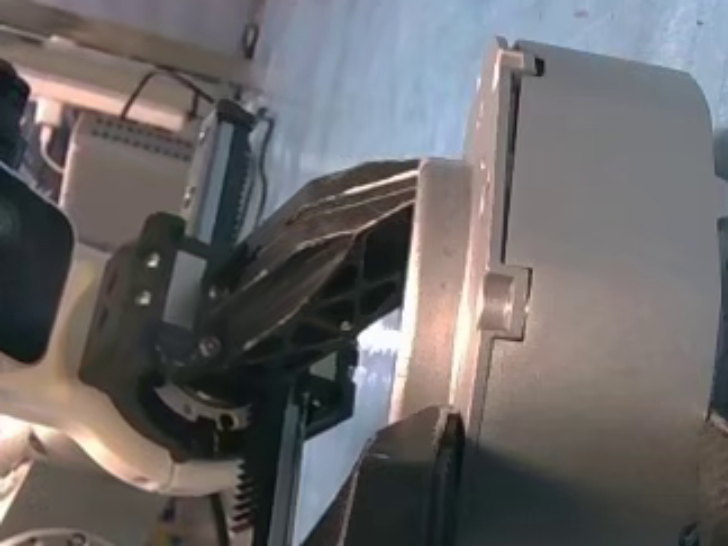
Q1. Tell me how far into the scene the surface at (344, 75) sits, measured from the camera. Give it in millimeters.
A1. Approx. 524mm

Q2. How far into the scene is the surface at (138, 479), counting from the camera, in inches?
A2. Approx. 9in

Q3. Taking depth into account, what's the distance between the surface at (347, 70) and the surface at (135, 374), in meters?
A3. Approx. 0.34m

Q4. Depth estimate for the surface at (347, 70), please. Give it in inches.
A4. Approx. 20in

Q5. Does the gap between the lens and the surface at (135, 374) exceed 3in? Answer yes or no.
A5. Yes

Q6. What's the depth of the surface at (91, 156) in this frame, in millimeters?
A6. Approx. 916mm

